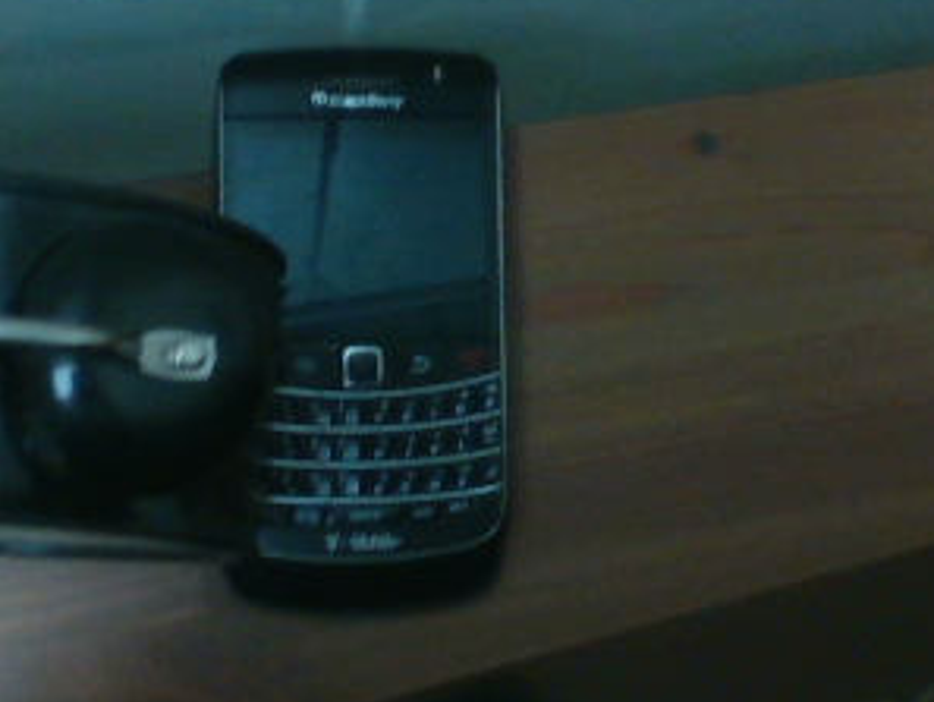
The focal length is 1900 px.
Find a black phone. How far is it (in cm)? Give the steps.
Location: (356, 158)
Edges: (359, 50), (368, 601)
Size in pixels = √((368 - 359)² + (601 - 50)²) = 551 px
Actual size ≈ 11.2 cm
Depth = focal length × actual size / size in pixels = 1900 × 11.2 / 551 = 38.6 cm
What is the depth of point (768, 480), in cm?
40.6
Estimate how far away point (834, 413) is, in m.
0.41
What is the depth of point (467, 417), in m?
0.39
